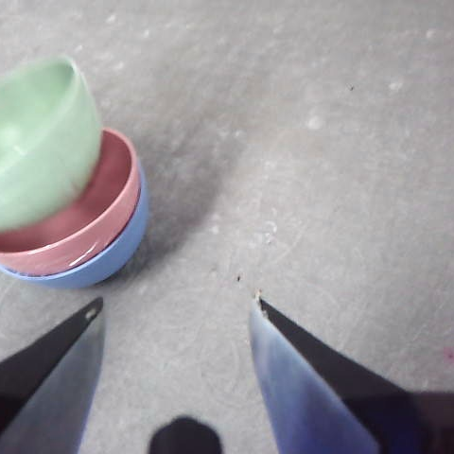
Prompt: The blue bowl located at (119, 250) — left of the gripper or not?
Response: Yes.

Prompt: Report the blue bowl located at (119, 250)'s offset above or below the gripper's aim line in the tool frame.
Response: Down by 2.5 inches.

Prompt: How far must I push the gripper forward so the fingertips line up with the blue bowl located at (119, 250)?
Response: Approx. 7.3 inches.

